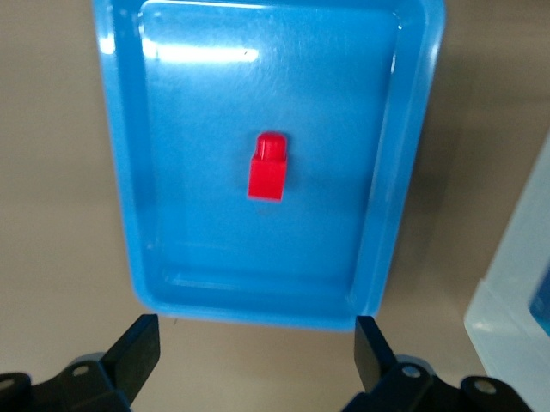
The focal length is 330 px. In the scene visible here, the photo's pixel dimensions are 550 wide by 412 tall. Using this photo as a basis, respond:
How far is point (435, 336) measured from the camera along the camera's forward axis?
400 millimetres

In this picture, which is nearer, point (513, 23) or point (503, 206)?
point (513, 23)

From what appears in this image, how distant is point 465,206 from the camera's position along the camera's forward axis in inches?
13.01

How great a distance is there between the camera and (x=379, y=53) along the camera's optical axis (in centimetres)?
27.7

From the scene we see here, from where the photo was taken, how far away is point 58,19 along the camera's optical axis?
0.279m

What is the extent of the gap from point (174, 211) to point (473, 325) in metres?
0.362

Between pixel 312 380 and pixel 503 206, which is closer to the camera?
pixel 503 206

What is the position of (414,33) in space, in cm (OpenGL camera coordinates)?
(10.5, 13.6, -25.4)

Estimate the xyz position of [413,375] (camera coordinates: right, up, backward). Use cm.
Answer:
(4.2, -5.1, -10.2)

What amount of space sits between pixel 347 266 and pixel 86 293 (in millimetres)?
312

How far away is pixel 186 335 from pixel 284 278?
0.504 ft

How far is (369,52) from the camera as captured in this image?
0.911 feet

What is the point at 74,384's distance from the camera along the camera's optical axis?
99mm

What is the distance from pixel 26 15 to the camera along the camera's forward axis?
0.917 ft

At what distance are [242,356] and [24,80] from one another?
382 mm

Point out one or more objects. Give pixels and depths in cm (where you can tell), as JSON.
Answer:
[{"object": "small red block", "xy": [267, 167], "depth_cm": 29.3}, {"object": "box", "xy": [515, 325]}, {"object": "blue tray", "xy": [119, 171], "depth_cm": 30.3}]

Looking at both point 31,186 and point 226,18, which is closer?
point 226,18

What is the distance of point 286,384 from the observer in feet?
1.465
